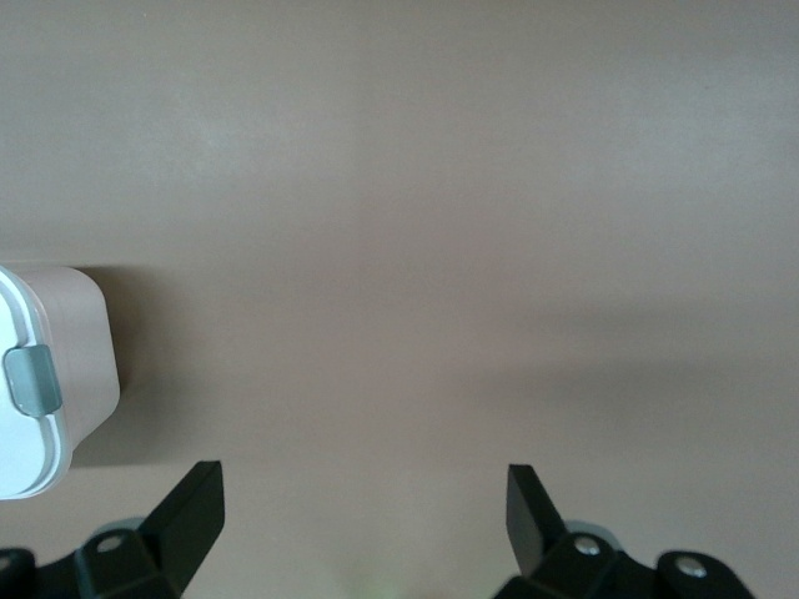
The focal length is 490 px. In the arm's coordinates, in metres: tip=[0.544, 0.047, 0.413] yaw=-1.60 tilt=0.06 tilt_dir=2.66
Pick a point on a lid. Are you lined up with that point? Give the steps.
Lid: at (34, 448)
Spot straight below the gripper: (399, 292)
Gap right in the image ≈ -0.339 m
Gap up in the image ≈ -0.121 m
Image right, in the arm's axes = (cos(yaw), sin(yaw)) = (cos(-1.60), sin(-1.60)) = (-0.029, -1.000)
Image up, in the arm's axes = (-sin(yaw), cos(yaw)) = (1.000, -0.029)
Move = gap right × image right + gap up × image up = -0.339 × (-0.029, -1.000) + (-0.121) × (1.000, -0.029) = (-0.111, 0.343) m
New position = tip + move = (0.544, 0.047) + (-0.111, 0.343) = (0.433, 0.390) m
Length of the move = √((-0.111)² + 0.343²) = 0.361 m
Lined up (within 0.02 m)? 0.361 ≥ 0.02, so no
